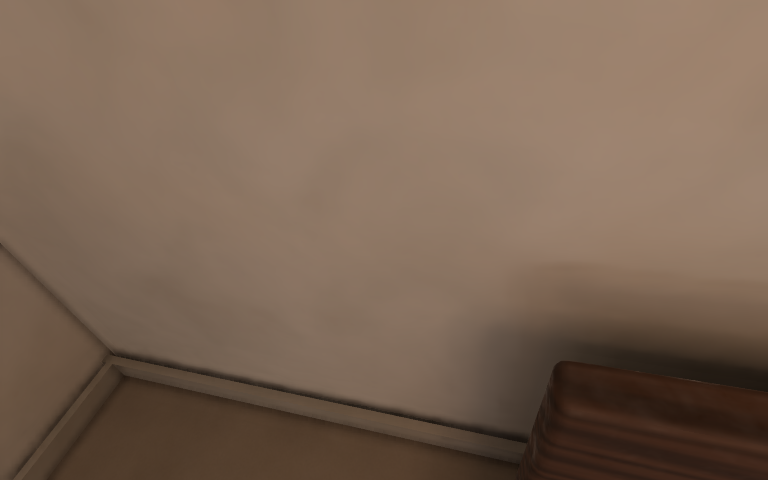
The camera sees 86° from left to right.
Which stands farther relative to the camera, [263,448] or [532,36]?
[263,448]

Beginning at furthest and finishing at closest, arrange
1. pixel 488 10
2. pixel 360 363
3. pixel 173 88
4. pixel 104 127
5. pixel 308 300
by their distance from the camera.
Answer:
1. pixel 360 363
2. pixel 308 300
3. pixel 104 127
4. pixel 173 88
5. pixel 488 10

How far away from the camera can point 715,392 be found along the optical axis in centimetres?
53.3

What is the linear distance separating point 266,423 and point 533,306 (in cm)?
109.8

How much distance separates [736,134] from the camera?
53.1 cm

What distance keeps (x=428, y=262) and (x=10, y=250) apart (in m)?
1.324

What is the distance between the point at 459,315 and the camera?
3.083 feet

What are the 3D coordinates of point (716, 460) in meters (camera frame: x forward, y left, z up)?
(0.517, -0.415, -0.275)

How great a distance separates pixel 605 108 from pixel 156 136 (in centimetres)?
76.7

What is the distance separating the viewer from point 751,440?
491 mm

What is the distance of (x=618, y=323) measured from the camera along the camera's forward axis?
827mm

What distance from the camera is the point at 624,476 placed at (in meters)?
0.614

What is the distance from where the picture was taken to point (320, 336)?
116.8cm

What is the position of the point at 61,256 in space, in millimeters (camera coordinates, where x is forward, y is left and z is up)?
(1227, 955, -49)

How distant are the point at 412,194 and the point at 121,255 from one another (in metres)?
0.877

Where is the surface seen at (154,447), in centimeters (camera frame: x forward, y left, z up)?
(146.7, 81.3, -73.5)

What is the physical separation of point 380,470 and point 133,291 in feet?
3.145

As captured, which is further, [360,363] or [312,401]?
[312,401]

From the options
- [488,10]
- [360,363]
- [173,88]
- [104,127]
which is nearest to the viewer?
[488,10]

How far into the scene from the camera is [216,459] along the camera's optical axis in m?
1.415

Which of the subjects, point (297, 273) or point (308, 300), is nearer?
point (297, 273)

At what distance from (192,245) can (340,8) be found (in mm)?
701

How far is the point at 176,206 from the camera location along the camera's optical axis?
92.4 centimetres
